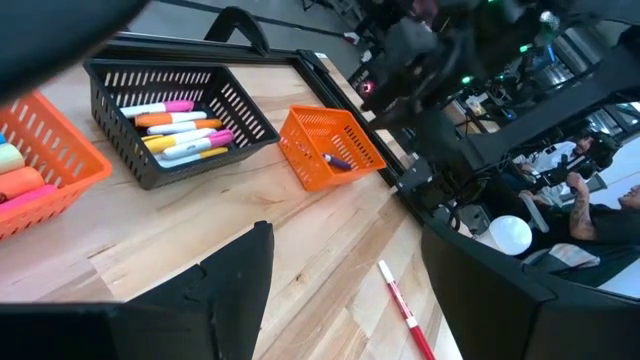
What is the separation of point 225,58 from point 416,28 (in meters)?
0.277

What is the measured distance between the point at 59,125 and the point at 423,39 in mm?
314

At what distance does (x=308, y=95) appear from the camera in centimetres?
59.7

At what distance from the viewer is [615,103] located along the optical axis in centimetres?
43.5

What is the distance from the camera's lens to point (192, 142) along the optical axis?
0.314m

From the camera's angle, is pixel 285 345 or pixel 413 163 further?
pixel 413 163

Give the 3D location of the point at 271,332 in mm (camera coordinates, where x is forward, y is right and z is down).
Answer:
(280, -44, 130)

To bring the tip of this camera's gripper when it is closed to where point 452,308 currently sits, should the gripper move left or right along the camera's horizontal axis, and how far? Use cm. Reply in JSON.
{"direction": "right", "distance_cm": 2.6}

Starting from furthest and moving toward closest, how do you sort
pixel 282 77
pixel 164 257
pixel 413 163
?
pixel 413 163, pixel 282 77, pixel 164 257

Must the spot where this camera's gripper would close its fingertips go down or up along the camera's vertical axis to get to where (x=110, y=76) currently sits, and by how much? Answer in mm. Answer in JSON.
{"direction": "up", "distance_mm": 109}

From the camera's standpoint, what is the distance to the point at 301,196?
41.5 centimetres

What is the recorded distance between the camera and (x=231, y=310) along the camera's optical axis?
6.8 cm

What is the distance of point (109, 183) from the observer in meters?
0.260

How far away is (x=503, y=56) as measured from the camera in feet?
1.101

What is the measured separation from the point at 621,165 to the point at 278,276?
13.246ft

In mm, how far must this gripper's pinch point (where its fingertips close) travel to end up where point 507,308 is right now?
52

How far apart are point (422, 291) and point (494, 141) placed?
0.259 metres

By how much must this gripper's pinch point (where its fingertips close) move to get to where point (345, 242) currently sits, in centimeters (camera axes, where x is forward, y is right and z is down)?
(31.1, 2.0, 5.8)

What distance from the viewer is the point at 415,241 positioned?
0.544 m

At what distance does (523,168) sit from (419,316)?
1902 millimetres

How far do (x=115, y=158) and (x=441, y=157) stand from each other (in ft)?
1.053

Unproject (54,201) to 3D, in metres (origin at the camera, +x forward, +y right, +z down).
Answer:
(0.192, -0.160, 0.011)

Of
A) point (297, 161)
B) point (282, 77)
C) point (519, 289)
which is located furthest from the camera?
point (282, 77)

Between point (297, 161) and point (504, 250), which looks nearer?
point (297, 161)

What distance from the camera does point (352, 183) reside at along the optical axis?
1.700 ft

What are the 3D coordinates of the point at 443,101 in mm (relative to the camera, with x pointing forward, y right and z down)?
(376, 141, -95)
